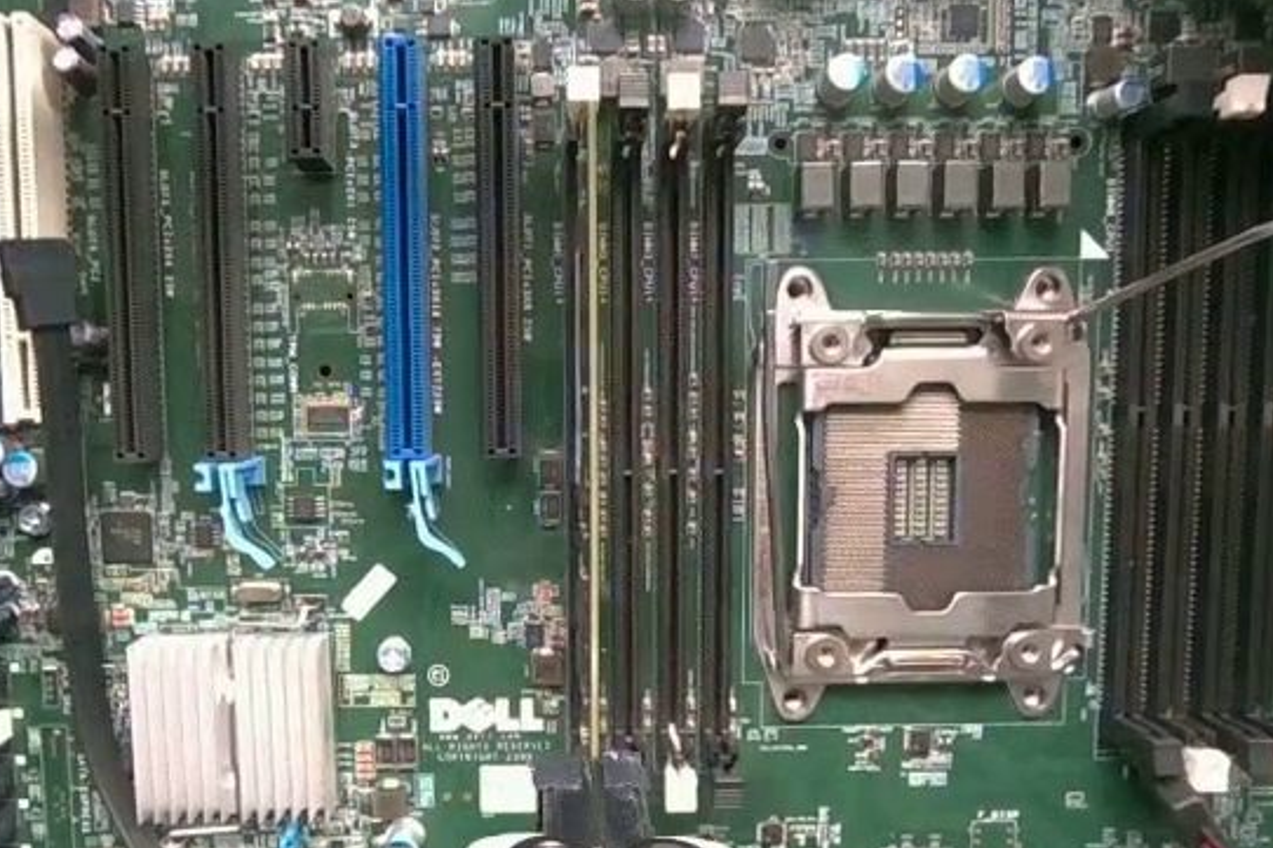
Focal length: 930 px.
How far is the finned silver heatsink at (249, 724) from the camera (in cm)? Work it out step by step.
True span ~ 4.5 cm
Edges: (133, 730), (332, 721)
Span in the image = sqrt((332 - 133)**2 + (730 - 721)**2) = 199 px
Depth = focal length * true span / span in the image = 930 * 4.5 / 199 = 21.0 cm
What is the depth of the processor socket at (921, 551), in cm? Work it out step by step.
True span ~ 8.3 cm
Edges: (921, 315), (921, 682)
Span in the image = 682 - 315 = 367 px
Depth = focal length * true span / span in the image = 930 * 8.3 / 367 = 21.0 cm
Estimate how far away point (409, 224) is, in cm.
19.8
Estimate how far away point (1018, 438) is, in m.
0.208
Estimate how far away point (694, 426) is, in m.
0.210
